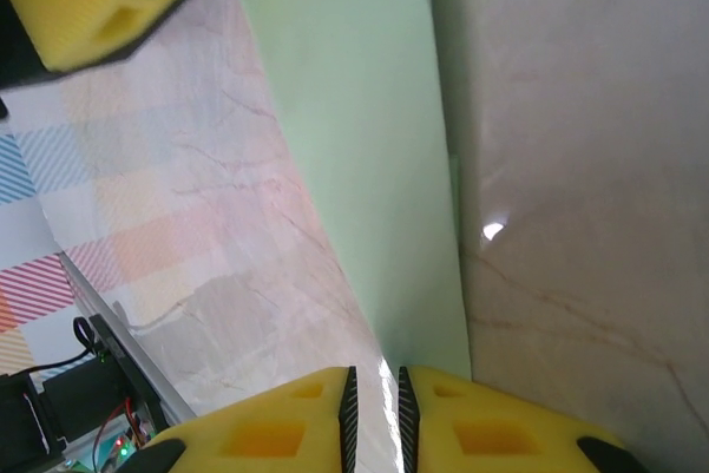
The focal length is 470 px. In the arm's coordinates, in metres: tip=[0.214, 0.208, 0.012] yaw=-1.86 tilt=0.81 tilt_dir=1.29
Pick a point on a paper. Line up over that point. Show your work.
Paper: at (336, 0)
Where the gripper would land: (398, 375)
Gap right in the image ≈ -0.014 m
Gap up in the image ≈ 0.071 m
Image right, in the arm's axes = (cos(yaw), sin(yaw)) = (cos(-1.86), sin(-1.86)) = (-0.285, -0.958)
Image up, in the arm's axes = (-sin(yaw), cos(yaw)) = (0.958, -0.285)
Move = gap right × image right + gap up × image up = -0.014 × (-0.285, -0.958) + 0.071 × (0.958, -0.285) = (0.072, -0.007) m
New position = tip + move = (0.214, 0.208) + (0.072, -0.007) = (0.286, 0.201) m
Distance to move = √(0.072² + (-0.007)²) = 0.072 m
Lined up before moving (within 0.02 m)? 0.072 ≥ 0.02, so no
